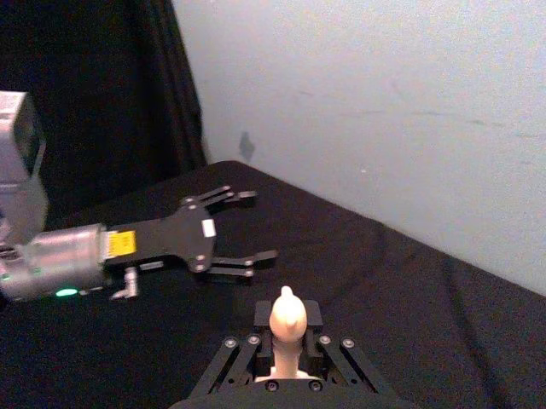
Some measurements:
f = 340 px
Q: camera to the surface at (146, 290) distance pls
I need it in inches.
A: 17.5
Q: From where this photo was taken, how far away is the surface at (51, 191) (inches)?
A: 30.8
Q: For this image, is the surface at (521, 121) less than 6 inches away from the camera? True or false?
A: false
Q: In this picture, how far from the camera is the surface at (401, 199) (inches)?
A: 18.6
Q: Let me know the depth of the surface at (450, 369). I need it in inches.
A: 11.8
